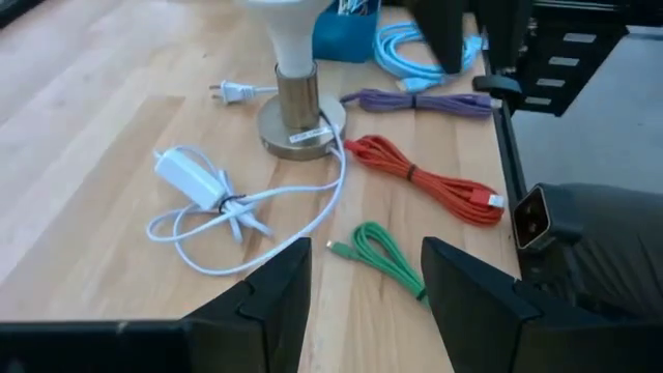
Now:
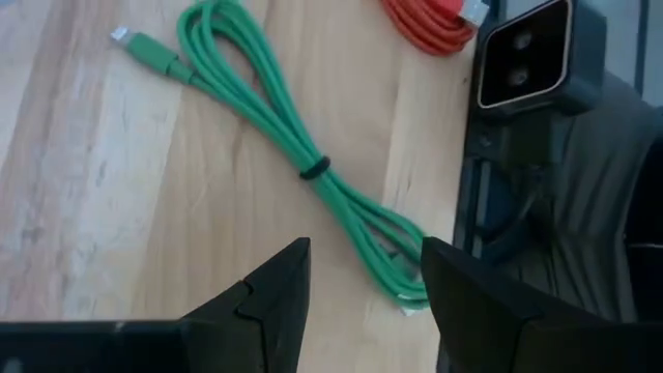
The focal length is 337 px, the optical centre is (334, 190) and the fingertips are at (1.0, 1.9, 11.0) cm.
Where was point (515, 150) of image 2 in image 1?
[552, 269]
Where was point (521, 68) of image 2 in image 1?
[532, 223]
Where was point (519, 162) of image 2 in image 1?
[556, 275]
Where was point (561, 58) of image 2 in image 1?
[546, 214]
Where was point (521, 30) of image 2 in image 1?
[527, 204]
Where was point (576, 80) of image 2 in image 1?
[558, 223]
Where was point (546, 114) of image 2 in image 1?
[557, 244]
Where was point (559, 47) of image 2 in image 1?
[543, 209]
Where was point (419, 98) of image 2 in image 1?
[480, 251]
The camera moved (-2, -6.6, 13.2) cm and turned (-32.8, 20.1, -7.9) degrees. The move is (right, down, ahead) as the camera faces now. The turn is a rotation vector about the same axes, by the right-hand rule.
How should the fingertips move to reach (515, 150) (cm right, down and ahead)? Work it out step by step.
In image 1: (552, 269)
Lens distortion: small
With the camera's turn undone = (552, 269) rotated by (32.8, -20.1, 7.9) degrees = (412, 90)
Shift in x = 412 - 515 = -103 px
Pixels from centre = 412 - 334 = 78 px
Depth = (focal length * move right - pixels from centre * move ahead) / shift = (337 * (-2) - 78 * 13.2) / (-103) = (-674 - 1029.6) / (-103) = -1703.6 / (-103) = 16.5 cm
Right of the camera = (x - centre x) * depth / focal length = (515 - 334) * 16.5 / 337 = 8.9 cm
Down from the camera = (y - centre y) * depth / focal length = (150 - 190) * 16.5 / 337 = -2.0 cm
From the fingertips = (right, down, depth) - fingertips = (8.9, -2.0, 16.5) - (1.0, 1.9, 11.0) = (7.9, -3.9, 5.5) cm
Would the fingertips close on that exact spot? no
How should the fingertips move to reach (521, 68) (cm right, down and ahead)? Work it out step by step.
In image 1: (532, 223)
Lens distortion: small
With the camera's turn undone = (532, 223) rotated by (32.8, -20.1, 7.9) degrees = (411, 44)
Shift in x = 411 - 521 = -110 px
Pixels from centre = 411 - 334 = 77 px
Depth = (focal length * move right - pixels from centre * move ahead) / shift = (337 * (-2) - 77 * 13.2) / (-110) = (-674 - 1016.4) / (-110) = -1690.4 / (-110) = 15.4 cm
Right of the camera: about 8.7 cm
Down from the camera: about -5.6 cm
From the fingertips = (right, down, depth) - fingertips = (8.7, -5.6, 15.4) - (1.0, 1.9, 11.0) = (7.7, -7.5, 4.4) cm
Would the fingertips close on that exact spot? no
